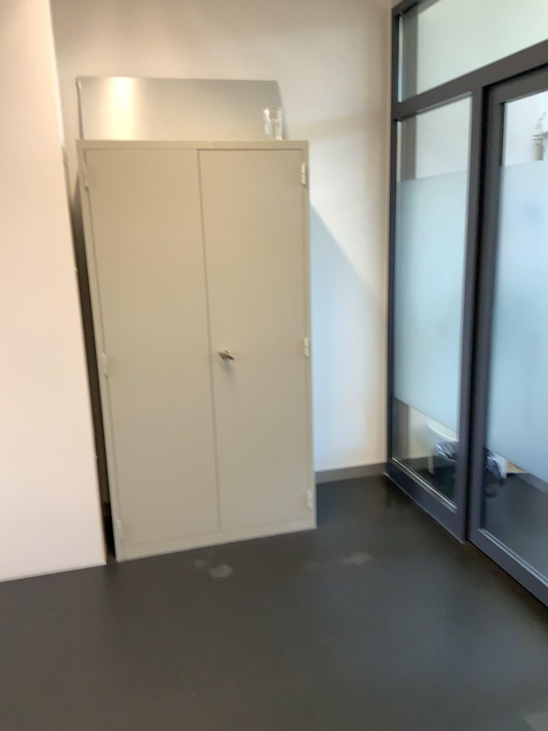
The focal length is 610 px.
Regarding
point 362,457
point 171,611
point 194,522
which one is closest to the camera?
point 171,611

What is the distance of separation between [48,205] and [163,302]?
615 mm

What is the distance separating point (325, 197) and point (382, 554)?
1.89 metres

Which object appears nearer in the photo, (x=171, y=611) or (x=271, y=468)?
(x=171, y=611)

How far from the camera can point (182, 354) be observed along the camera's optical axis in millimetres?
2787

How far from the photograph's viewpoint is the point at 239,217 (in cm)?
272

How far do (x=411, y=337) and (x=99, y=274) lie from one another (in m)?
1.85

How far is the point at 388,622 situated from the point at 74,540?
1464 mm

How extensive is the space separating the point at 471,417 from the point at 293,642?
4.21 ft

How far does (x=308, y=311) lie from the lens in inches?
134

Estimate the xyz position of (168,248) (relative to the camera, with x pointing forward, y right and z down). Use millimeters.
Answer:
(2672, -458, -478)

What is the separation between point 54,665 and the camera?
2.20 metres

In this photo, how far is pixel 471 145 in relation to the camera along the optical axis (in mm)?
2549

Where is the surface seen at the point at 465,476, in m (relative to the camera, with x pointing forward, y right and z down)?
(2.90, 0.92, 0.57)

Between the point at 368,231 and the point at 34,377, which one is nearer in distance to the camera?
the point at 34,377

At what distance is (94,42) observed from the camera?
293 centimetres

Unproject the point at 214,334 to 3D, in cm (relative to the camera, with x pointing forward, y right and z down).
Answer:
(281, -27, -11)

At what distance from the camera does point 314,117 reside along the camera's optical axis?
325 centimetres

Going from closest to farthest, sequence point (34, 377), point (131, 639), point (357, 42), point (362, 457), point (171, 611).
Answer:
point (131, 639), point (171, 611), point (34, 377), point (357, 42), point (362, 457)

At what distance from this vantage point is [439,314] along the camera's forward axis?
11.2 feet

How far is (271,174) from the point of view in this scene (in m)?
2.73

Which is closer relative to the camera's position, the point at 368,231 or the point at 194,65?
the point at 194,65

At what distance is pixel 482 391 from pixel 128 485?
170 cm
